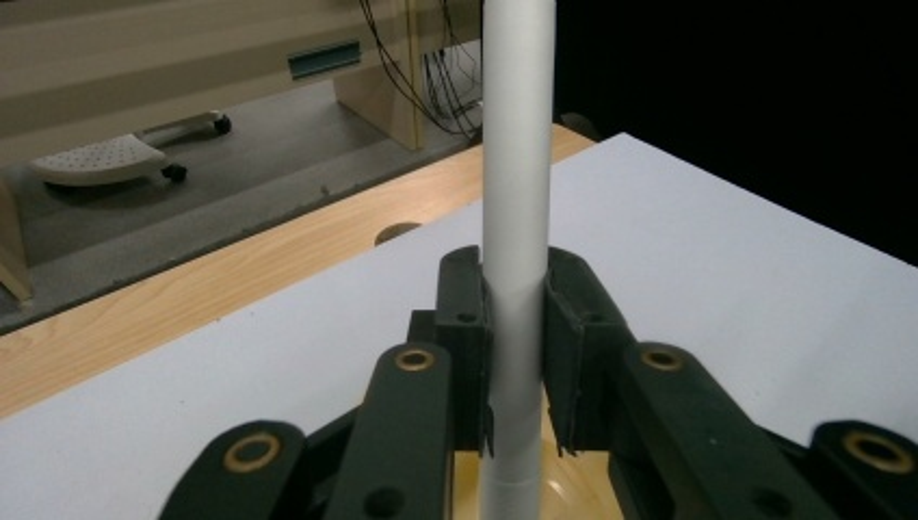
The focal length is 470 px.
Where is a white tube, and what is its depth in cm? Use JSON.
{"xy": [518, 40], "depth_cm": 8.0}
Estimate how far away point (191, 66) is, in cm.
117.2
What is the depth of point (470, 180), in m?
0.452
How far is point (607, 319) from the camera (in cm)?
7.6
